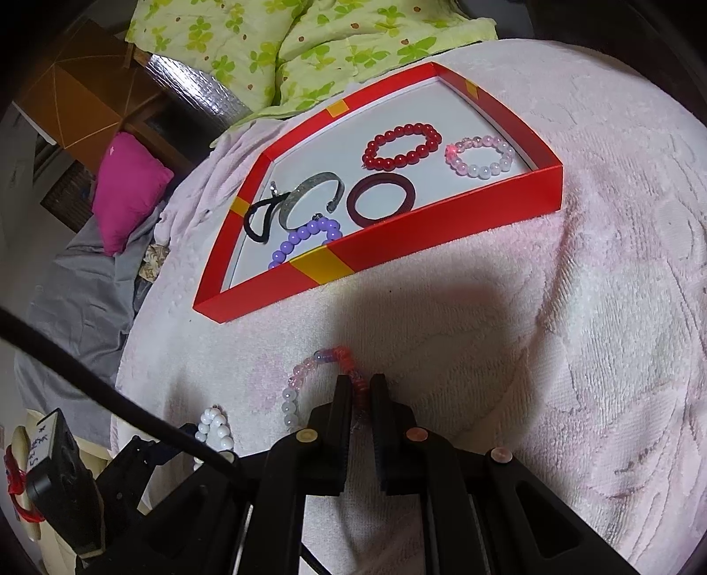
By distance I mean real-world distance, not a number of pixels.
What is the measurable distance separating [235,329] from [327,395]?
116 mm

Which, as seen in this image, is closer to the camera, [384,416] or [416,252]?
[384,416]

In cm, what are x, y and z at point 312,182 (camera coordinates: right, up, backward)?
(-4.2, 11.6, -22.3)

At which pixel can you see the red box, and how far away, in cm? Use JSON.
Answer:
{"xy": [401, 237], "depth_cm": 13.0}

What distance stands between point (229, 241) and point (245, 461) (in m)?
0.234

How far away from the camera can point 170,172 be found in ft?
1.987

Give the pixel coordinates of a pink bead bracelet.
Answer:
[480,157]

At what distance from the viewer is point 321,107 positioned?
429 millimetres

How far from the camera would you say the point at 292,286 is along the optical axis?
16.8 cm

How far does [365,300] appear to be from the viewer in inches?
5.72

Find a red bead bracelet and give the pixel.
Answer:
[400,145]

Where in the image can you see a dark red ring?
(380, 199)

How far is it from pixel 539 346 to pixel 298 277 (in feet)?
0.432

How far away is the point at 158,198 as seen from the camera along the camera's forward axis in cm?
63.7

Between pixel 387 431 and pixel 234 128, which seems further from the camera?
pixel 234 128

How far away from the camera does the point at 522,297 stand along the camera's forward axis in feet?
0.335

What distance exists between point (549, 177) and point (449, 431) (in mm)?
120

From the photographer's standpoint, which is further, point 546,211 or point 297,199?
point 297,199

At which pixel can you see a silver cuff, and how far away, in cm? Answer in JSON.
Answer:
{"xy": [309, 194], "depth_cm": 22.4}

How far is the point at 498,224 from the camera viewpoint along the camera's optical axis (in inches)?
4.75

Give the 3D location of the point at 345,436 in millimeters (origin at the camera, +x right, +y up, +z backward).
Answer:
(-4, -41, -82)

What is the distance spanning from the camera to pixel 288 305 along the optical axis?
0.178m

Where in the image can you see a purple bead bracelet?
[301, 241]
